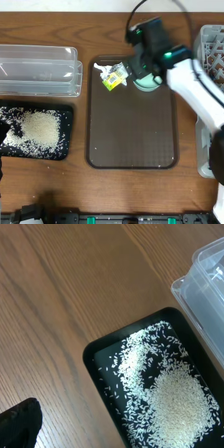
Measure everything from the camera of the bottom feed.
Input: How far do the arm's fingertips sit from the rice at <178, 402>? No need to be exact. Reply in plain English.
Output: The separation between the fingertips and the rice at <178, 402> measures 28 centimetres.
